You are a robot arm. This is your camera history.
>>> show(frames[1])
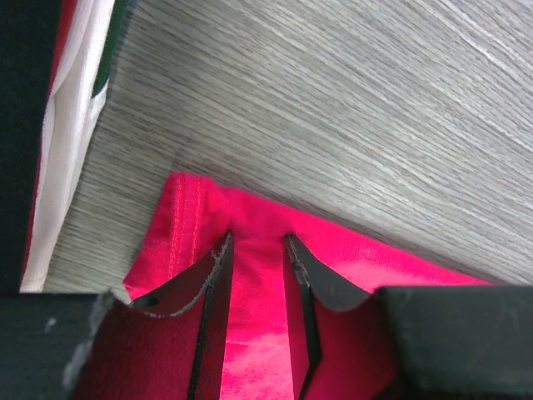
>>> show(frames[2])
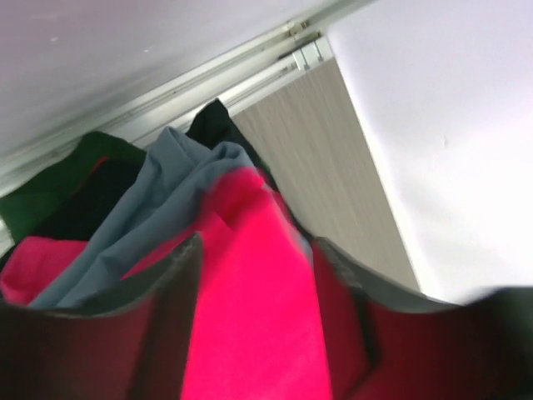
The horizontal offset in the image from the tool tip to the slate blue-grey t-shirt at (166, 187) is 6 cm to the left.
